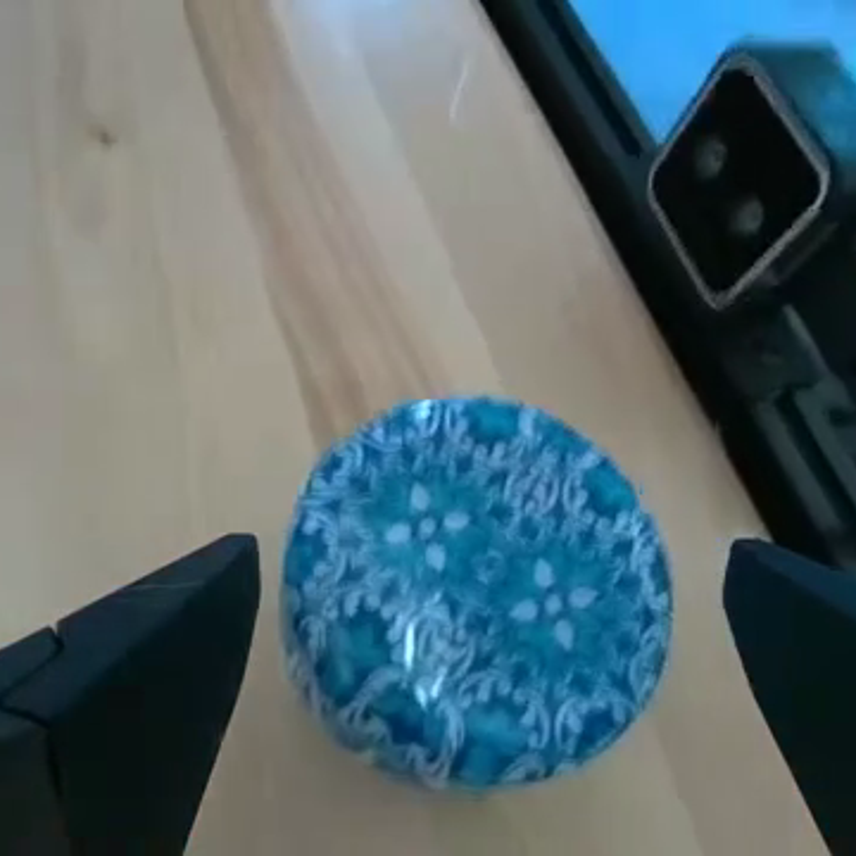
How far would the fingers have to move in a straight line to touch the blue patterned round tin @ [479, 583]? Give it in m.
About 0.003m from the blue patterned round tin @ [479, 583].

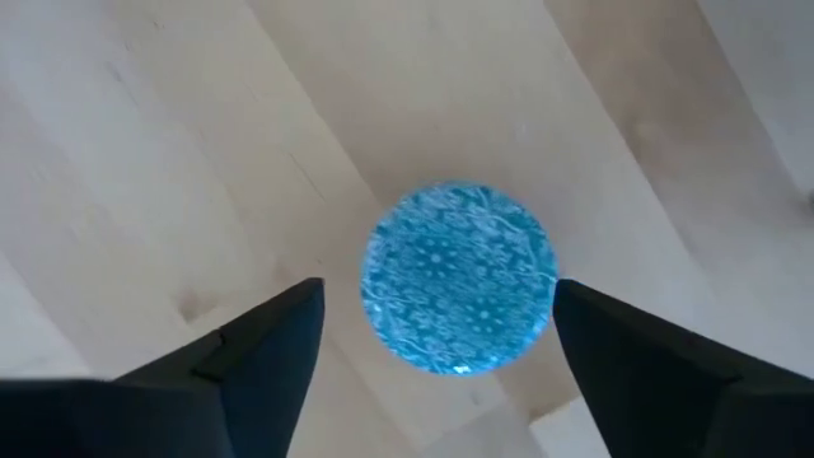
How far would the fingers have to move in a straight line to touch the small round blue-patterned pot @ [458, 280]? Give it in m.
About 0.016m from the small round blue-patterned pot @ [458, 280].

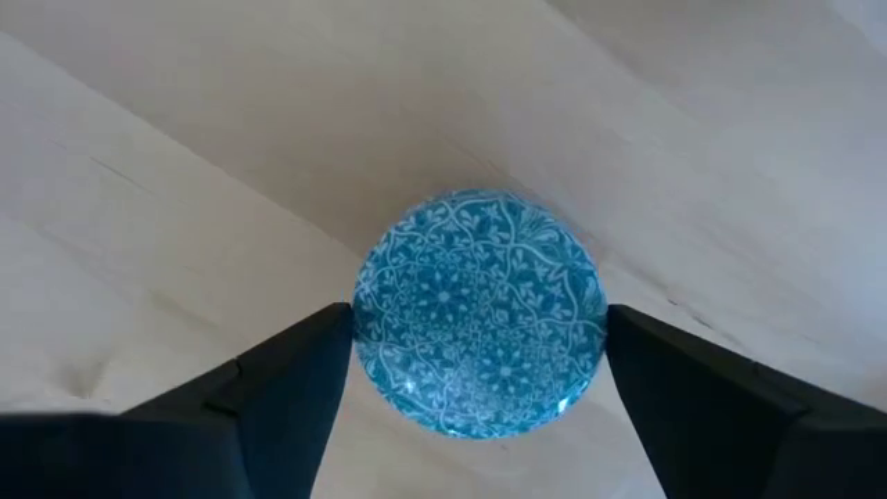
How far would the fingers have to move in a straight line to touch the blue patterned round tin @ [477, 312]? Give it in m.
About 0.006m from the blue patterned round tin @ [477, 312].

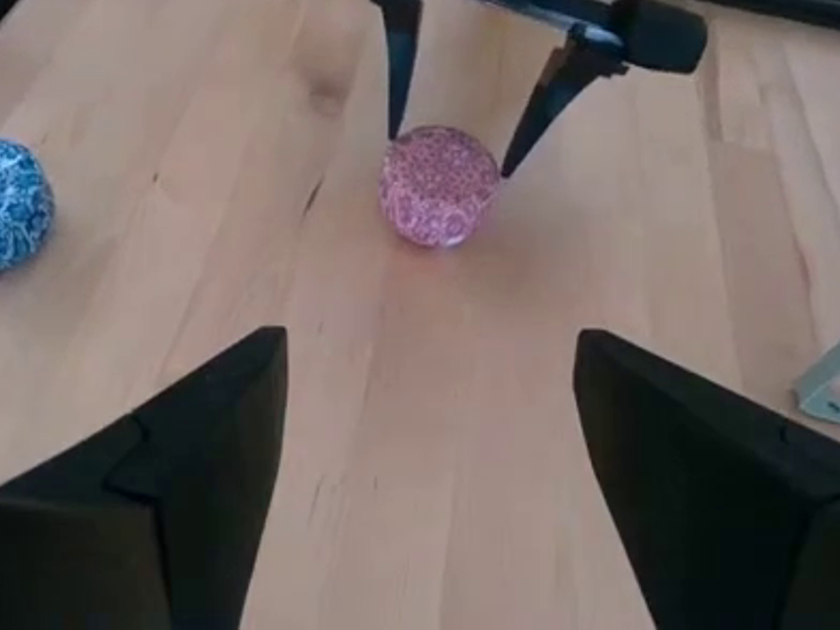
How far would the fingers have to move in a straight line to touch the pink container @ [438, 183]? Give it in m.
About 0.256m from the pink container @ [438, 183].

